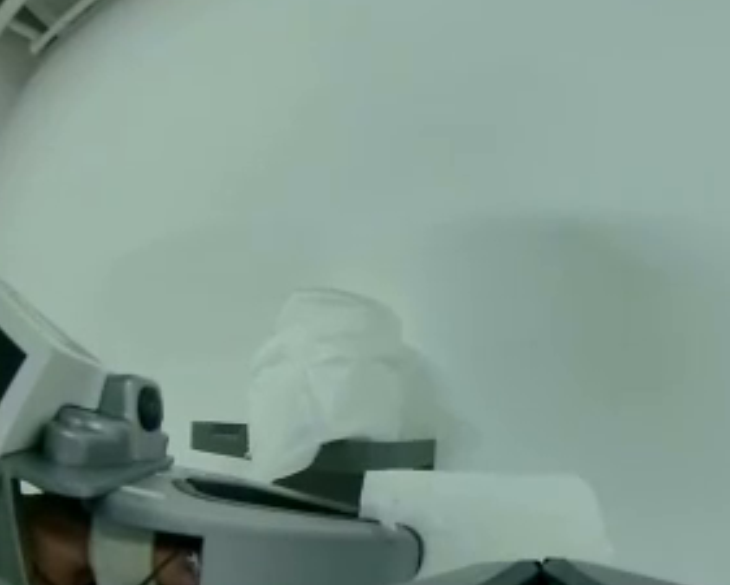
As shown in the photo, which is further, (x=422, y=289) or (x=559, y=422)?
(x=422, y=289)

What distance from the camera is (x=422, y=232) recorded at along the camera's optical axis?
0.37m

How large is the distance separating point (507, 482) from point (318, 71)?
56.1 centimetres

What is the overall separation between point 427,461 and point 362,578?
174 millimetres

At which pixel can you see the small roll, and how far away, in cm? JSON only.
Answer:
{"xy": [487, 510], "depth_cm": 13.9}

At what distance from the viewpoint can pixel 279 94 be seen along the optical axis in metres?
0.56

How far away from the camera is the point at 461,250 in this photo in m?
0.35

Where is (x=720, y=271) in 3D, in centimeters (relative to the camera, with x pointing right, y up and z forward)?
(27.9, 3.1, 23.2)

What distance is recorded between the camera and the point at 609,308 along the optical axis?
0.27 meters

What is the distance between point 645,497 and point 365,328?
0.795 ft

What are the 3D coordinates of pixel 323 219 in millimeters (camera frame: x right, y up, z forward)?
(-43, 74, 431)

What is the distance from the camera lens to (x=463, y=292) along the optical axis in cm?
33.1

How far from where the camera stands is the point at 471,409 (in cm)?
29.5

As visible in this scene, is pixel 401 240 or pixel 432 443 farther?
pixel 401 240

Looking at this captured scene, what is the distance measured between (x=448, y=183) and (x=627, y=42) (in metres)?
0.27

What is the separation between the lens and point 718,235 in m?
0.24

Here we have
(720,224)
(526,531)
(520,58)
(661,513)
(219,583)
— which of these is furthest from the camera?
(520,58)

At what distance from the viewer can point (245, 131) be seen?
1.836 ft
